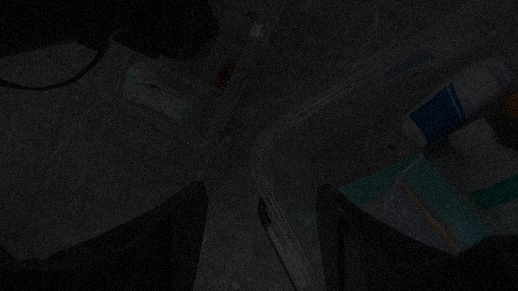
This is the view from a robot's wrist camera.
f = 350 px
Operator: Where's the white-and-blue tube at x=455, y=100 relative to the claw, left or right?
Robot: right
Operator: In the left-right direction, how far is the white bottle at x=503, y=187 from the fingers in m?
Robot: right: 0.157 metres
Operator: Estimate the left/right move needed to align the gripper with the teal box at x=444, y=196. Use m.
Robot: right: 0.126 metres
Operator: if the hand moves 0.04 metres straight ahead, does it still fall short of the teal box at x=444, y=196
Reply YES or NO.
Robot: YES
